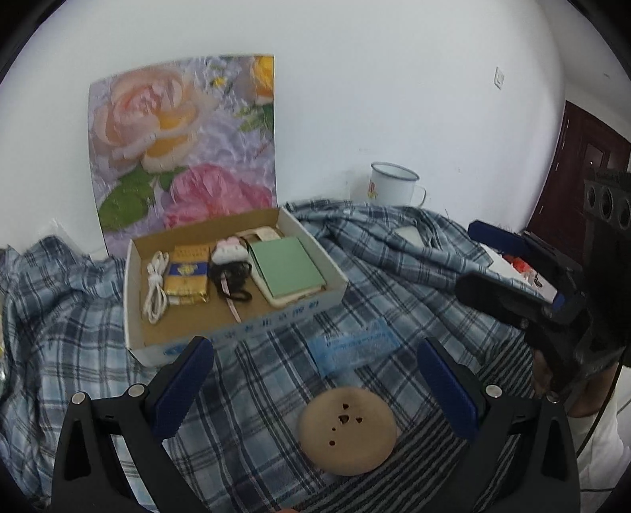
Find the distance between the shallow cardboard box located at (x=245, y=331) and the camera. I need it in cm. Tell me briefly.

Close to 21.8 cm.

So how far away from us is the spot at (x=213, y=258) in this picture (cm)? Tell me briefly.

That's 28.1 cm.

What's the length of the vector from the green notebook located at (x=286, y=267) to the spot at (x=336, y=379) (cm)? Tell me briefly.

My estimate is 14.6 cm.

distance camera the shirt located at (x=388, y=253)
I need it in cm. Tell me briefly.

Around 35.3 cm.

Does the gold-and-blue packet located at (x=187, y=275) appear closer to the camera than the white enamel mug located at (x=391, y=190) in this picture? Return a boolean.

true

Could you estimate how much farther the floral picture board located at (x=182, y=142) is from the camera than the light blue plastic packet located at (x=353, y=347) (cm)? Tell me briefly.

Looks like 7.3 cm.

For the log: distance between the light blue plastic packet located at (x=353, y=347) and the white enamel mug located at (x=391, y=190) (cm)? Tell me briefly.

The distance is about 34.1 cm.

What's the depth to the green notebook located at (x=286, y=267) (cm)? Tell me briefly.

29.9 cm or so.

